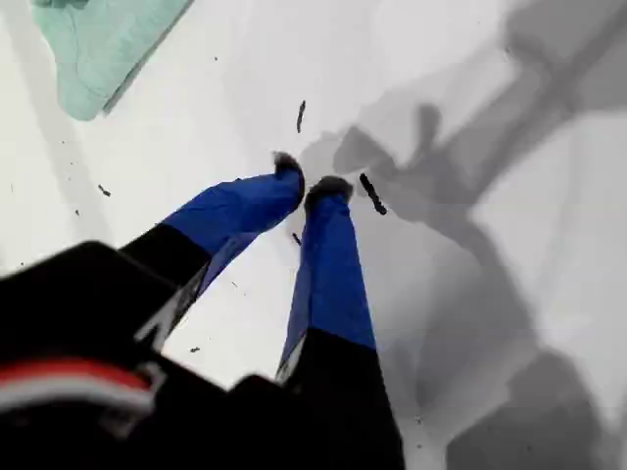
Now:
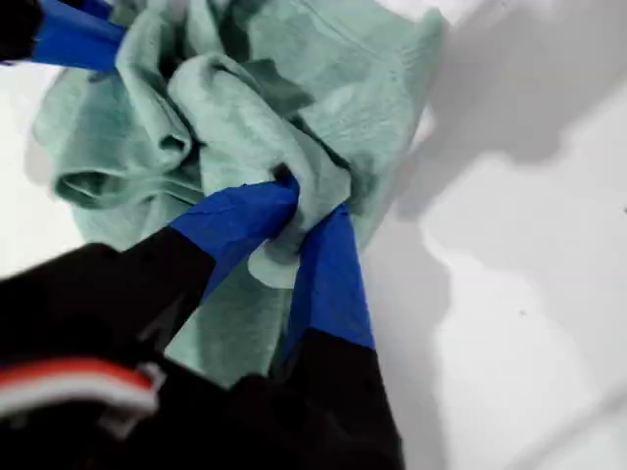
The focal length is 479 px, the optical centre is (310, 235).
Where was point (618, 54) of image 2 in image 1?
out of view
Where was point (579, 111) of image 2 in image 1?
out of view
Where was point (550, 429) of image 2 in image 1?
out of view
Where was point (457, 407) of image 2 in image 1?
out of view
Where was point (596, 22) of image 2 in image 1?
out of view
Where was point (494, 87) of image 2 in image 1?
out of view
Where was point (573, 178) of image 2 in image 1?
out of view
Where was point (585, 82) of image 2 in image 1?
out of view
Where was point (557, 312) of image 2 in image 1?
out of view
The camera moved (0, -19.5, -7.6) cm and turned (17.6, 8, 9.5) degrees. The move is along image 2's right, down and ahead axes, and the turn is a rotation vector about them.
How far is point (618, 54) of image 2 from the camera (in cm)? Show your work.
In image 1: out of view, so can't triangulate
Estimated depth ~ 17.3 cm
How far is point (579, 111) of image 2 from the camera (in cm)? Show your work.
In image 1: out of view, so can't triangulate
Estimated depth ~ 17.9 cm
